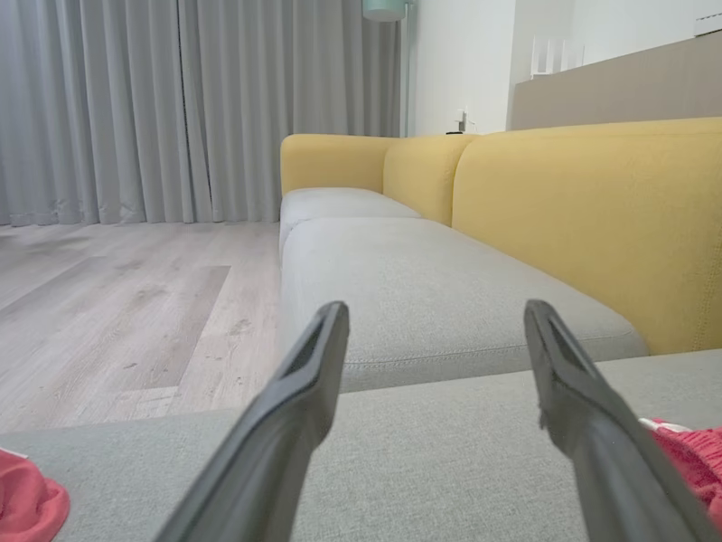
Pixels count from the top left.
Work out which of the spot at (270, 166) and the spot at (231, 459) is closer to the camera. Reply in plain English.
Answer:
the spot at (231, 459)
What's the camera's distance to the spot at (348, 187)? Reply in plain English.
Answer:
Around 2.84 metres.
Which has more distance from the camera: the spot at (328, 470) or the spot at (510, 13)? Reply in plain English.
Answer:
Farther: the spot at (510, 13)
